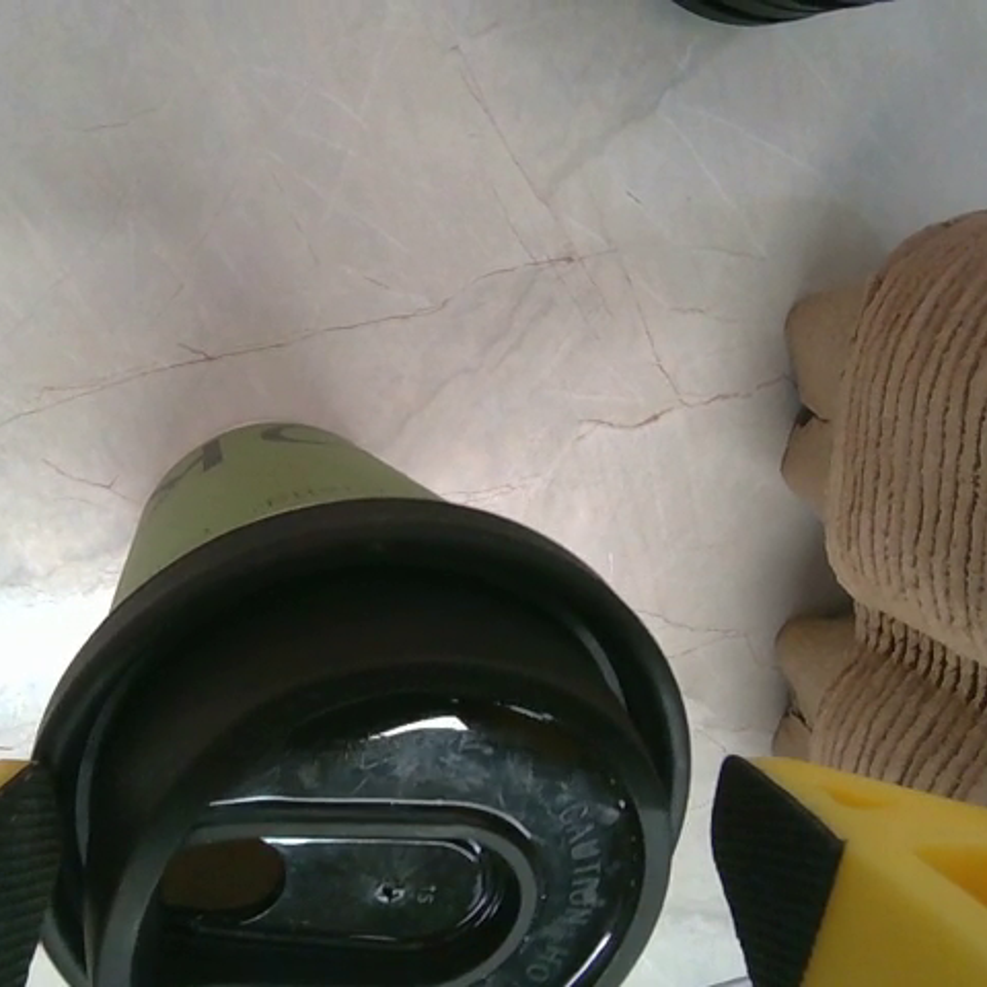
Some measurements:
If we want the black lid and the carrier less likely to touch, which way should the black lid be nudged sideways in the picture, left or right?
Left
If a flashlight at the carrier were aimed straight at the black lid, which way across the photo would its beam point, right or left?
Left
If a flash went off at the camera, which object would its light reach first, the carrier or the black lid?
The black lid
